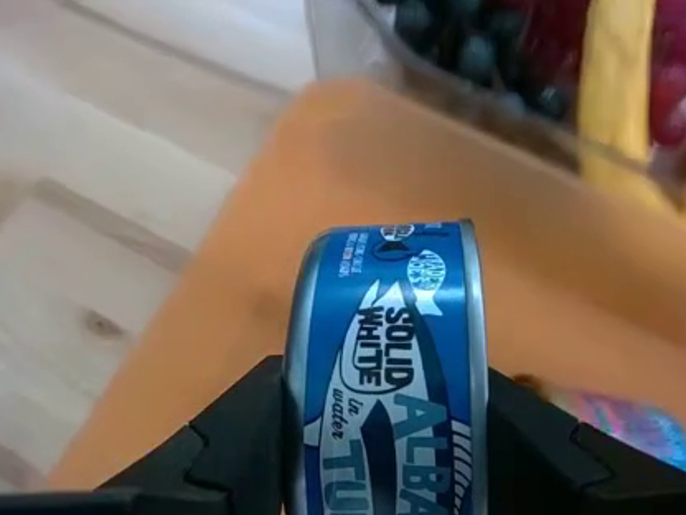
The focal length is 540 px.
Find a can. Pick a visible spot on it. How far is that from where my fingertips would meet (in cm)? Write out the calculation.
Where the fingertips would meet: pixel (379, 383), depth ≈ 10.9 cm
Can: pixel (386, 345), depth ≈ 8.7 cm
Forward = object depth - fingertip depth = 8.7 - 10.9 = -2.2 cm
Right of the fingertips ≈ -0.1 cm
Down from the fingertips ≈ -1.0 cm
Straight-line distance = √(forward² + right² + down²) = √((-2.2)² + (-0.1)² + (-1.0)²) = 2.4 cm
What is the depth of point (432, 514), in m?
0.085
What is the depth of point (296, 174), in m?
0.227
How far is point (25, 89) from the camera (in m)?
0.271
